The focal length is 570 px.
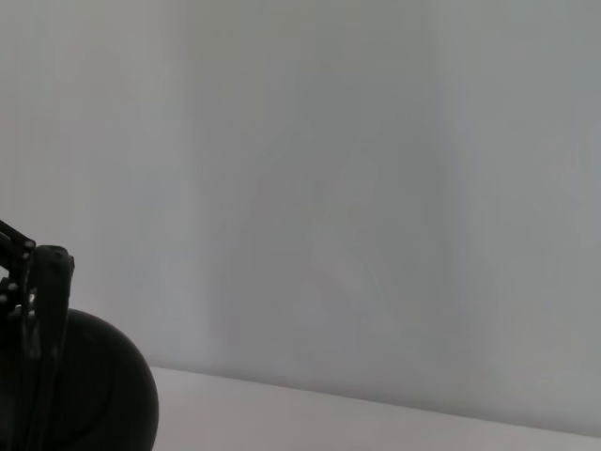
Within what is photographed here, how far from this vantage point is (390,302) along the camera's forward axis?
1.598ft

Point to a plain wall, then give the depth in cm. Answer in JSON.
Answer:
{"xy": [376, 188], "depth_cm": 46.9}

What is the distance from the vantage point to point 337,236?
49.7cm

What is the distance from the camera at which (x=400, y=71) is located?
43.7cm

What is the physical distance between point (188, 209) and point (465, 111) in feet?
0.95

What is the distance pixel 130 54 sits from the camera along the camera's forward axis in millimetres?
564

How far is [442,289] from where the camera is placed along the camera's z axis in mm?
463

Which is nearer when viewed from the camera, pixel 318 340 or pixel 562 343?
pixel 562 343

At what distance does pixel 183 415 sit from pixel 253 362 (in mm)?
87

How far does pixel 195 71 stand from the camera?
528 mm

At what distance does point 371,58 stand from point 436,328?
0.736 ft

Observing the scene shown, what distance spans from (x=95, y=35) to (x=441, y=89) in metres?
0.36

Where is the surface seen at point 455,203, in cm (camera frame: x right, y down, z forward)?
(11.6, -1.8, 44.1)

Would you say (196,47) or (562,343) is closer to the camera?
(562,343)

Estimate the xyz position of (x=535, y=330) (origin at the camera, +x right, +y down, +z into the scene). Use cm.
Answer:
(17.4, 7.9, 43.6)

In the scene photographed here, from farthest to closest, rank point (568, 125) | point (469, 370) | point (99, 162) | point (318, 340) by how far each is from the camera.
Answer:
point (99, 162), point (318, 340), point (469, 370), point (568, 125)

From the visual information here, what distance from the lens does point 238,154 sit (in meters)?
0.53

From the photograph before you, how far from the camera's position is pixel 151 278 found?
626 mm
